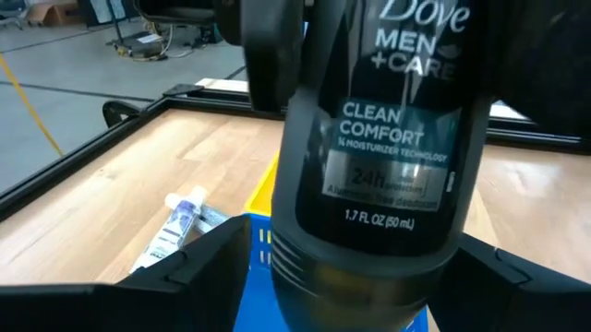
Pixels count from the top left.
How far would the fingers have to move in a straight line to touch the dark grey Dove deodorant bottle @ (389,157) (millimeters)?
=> Approximately 53 millimeters
